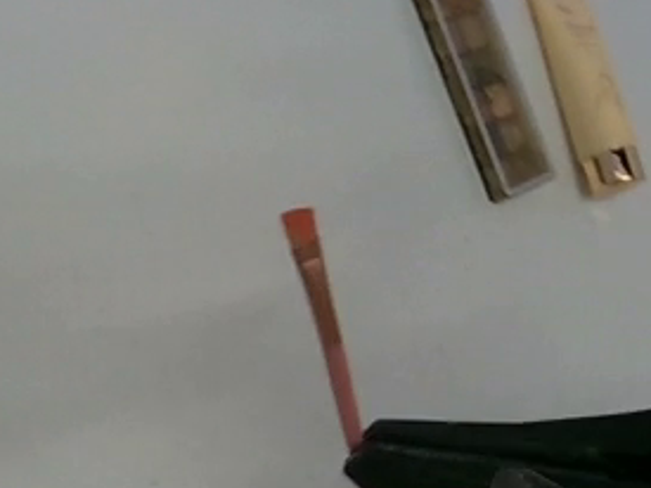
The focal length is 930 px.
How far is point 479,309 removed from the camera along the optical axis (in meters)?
0.513

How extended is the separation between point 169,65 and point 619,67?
35.1 centimetres

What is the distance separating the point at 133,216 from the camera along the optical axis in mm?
393

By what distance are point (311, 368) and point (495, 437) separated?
0.210 metres

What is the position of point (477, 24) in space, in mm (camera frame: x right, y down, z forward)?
(85, -122, 557)

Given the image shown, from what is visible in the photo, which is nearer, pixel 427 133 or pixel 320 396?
pixel 320 396

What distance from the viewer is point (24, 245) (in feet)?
1.179

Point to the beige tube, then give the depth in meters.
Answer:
(585, 79), 0.586 meters

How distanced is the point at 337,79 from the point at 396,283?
108mm

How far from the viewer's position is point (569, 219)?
0.582 m

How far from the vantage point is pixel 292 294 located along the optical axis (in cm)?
43.6

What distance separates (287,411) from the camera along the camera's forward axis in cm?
41.7

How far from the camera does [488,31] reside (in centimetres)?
56.4

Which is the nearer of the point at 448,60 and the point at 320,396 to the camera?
the point at 320,396

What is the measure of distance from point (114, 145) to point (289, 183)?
0.091m

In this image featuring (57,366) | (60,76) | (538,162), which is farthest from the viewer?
(538,162)

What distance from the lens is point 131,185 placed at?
396 mm

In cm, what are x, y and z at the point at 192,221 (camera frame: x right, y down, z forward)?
(-5.9, -0.9, 41.2)
